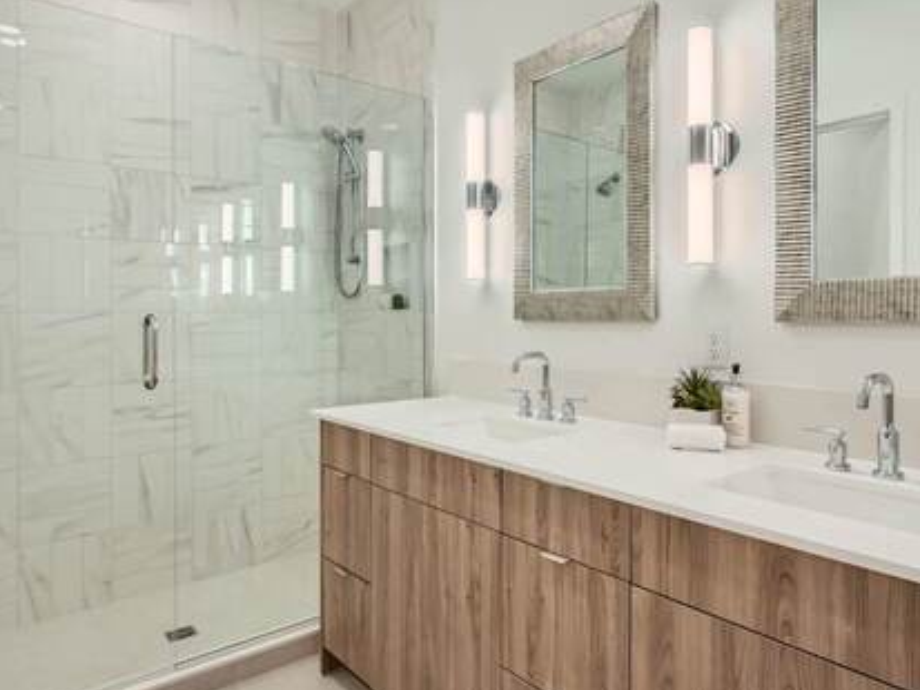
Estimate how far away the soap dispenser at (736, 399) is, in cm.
160.0
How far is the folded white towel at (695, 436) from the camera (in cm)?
156.7
